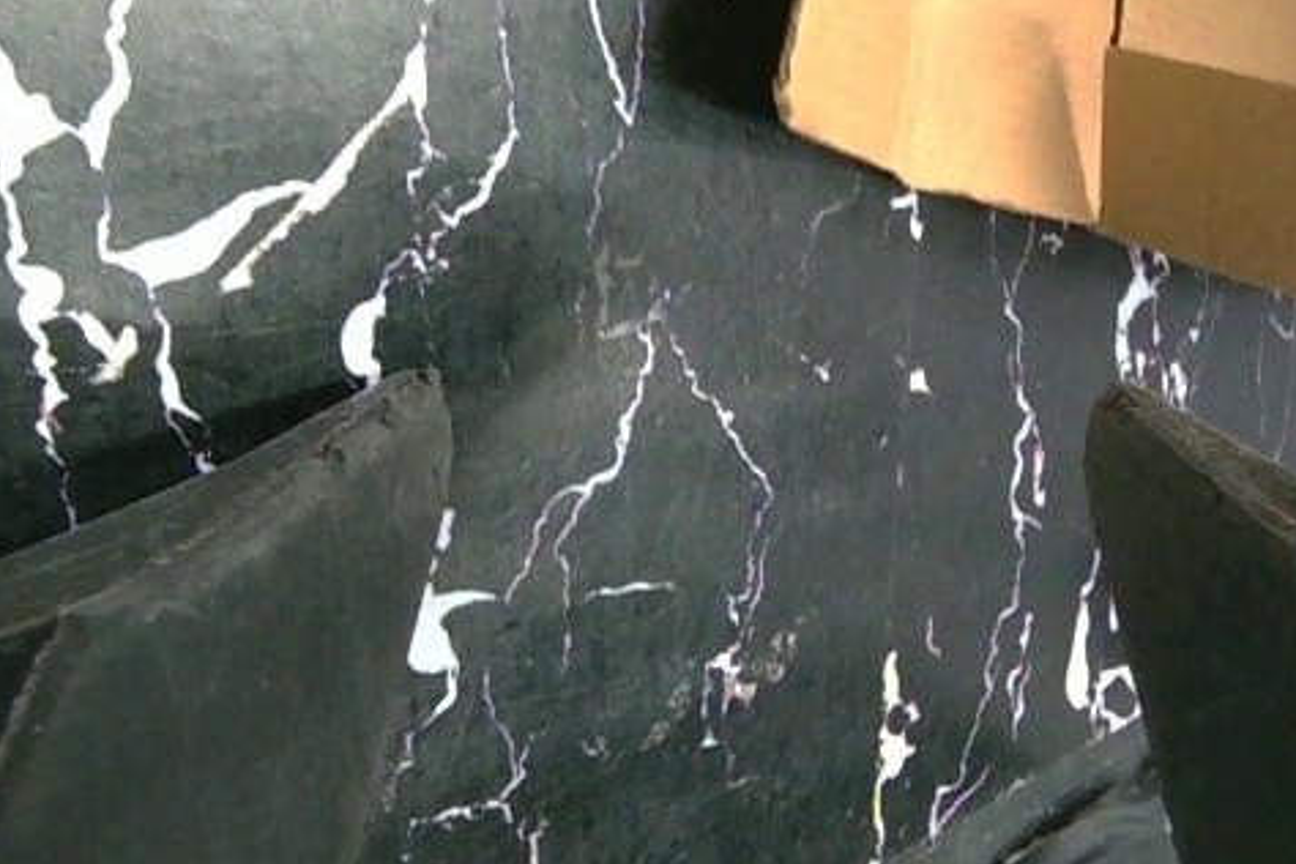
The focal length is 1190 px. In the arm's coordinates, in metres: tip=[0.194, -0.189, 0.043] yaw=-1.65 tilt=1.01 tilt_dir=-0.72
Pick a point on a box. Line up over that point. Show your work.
Box: at (1207, 9)
Where the gripper would land: (617, 367)
Offset right in the image ≈ 0.147 m
Offset up in the image ≈ 0.058 m
Image right, in the arm's axes = (cos(yaw), sin(yaw)) = (cos(-1.65), sin(-1.65)) = (-0.079, -0.997)
Image up, in the arm's axes = (-sin(yaw), cos(yaw)) = (0.997, -0.079)
Move = offset right × image right + offset up × image up = 0.147 × (-0.079, -0.997) + 0.058 × (0.997, -0.079) = (0.046, -0.151) m
Goal = tip + move = (0.194, -0.189) + (0.046, -0.151) = (0.240, -0.340) m
Distance to move = √(0.046² + (-0.151)²) = 0.158 m
Lined up to begin with (within 0.02 m)? 0.158 ≥ 0.02, so no
